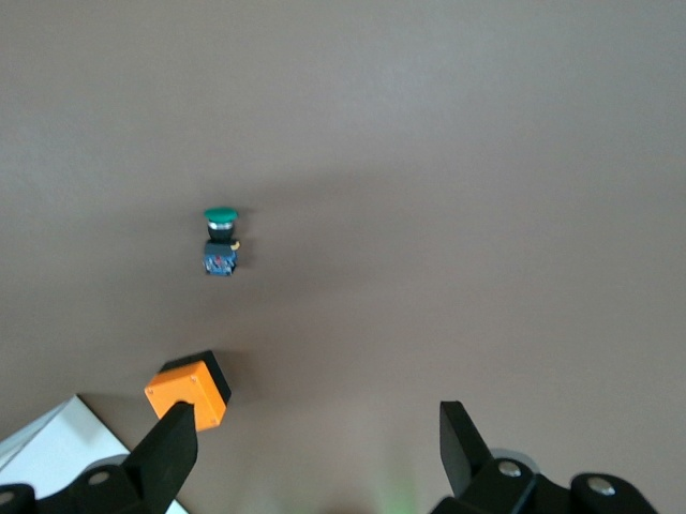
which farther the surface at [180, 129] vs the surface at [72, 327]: The surface at [72, 327]
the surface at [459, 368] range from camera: 57.9 cm
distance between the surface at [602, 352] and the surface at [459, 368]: 20.0 cm
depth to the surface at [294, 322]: 55.9 cm
